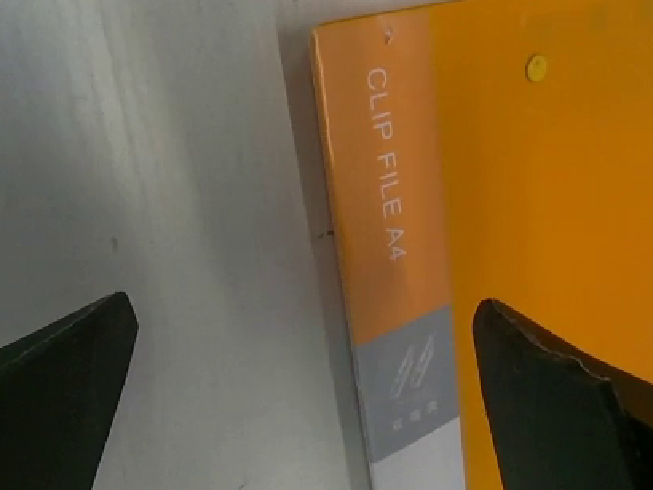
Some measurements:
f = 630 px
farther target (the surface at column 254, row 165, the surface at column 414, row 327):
surface at column 414, row 327
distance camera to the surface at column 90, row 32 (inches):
5
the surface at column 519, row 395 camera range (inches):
5
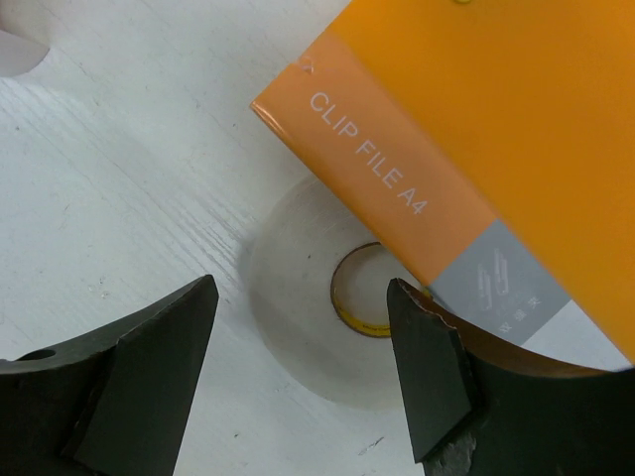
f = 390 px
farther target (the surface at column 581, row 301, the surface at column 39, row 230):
surface at column 39, row 230
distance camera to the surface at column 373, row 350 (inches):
7
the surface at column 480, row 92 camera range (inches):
5
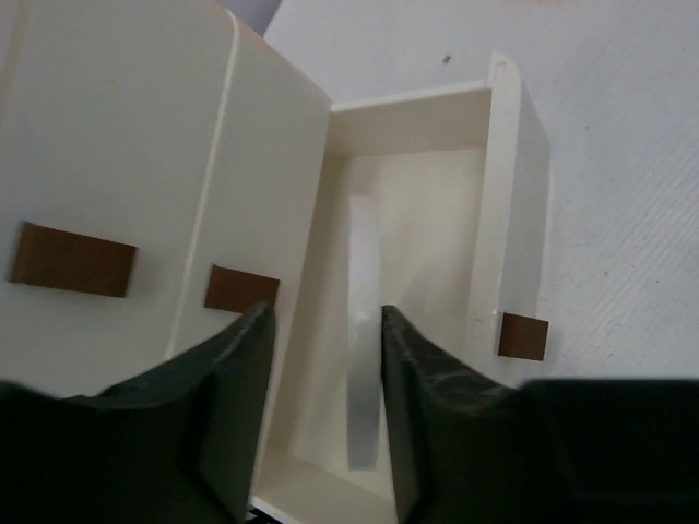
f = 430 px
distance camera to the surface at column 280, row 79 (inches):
9
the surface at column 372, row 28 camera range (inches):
14
